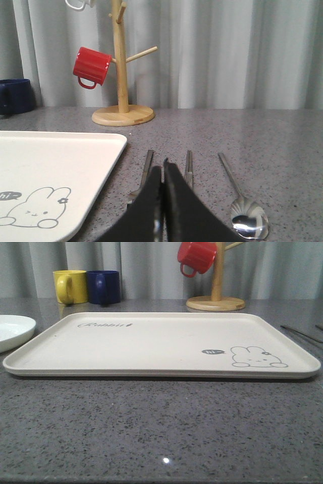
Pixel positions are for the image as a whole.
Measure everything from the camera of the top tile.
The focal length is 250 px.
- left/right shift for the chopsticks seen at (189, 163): 0.040m right
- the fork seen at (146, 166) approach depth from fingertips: 0.221m
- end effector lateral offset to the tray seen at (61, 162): 0.156m left
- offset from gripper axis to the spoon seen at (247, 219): 0.085m right, 0.117m down
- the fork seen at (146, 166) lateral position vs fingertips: 0.024m left
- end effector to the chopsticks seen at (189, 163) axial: 0.228m
